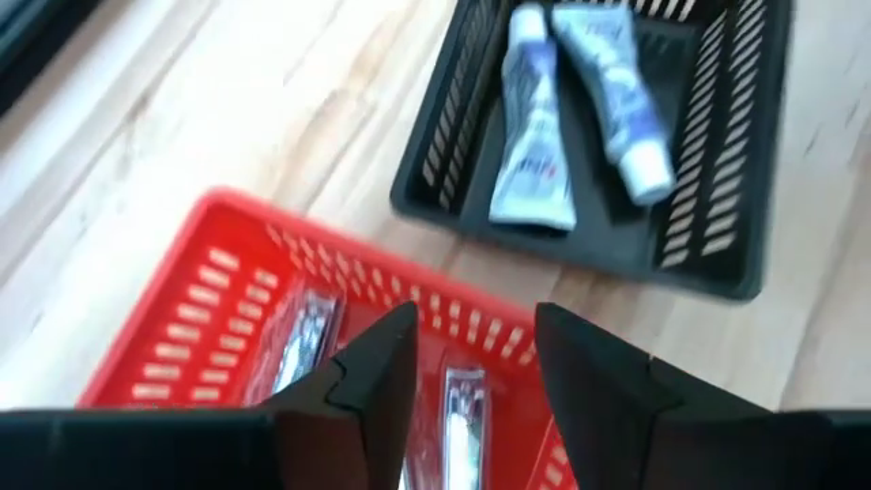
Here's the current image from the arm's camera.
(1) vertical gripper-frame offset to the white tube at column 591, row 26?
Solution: 8.2 cm up
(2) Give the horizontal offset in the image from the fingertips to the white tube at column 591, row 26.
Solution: 5.7 cm to the right
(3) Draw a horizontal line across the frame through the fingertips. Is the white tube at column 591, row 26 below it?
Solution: no
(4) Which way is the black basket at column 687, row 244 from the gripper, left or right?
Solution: right
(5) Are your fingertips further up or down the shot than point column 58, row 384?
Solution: up
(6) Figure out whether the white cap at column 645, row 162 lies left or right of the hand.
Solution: right
